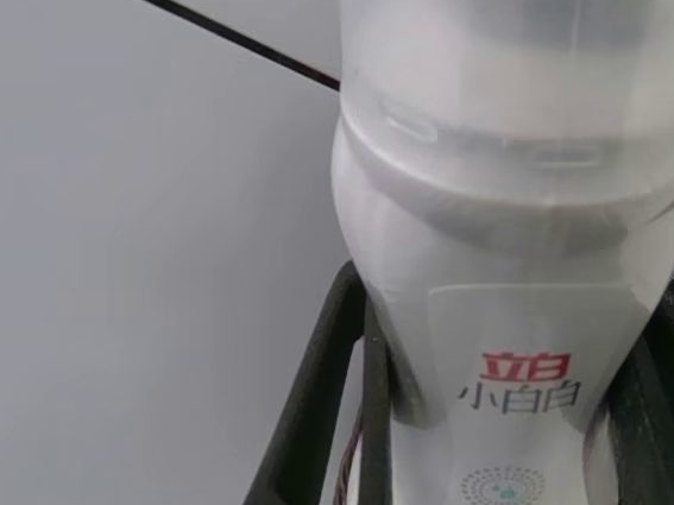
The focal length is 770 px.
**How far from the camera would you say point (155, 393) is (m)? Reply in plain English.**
0.310 m or so.

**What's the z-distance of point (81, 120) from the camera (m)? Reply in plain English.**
Its depth is about 0.264 m.

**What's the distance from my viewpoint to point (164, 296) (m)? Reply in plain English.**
Approximately 0.298 m.

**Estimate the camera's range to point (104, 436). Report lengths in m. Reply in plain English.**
0.306 m, roughly.

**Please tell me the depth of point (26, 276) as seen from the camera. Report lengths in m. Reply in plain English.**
Somewhere near 0.273 m.

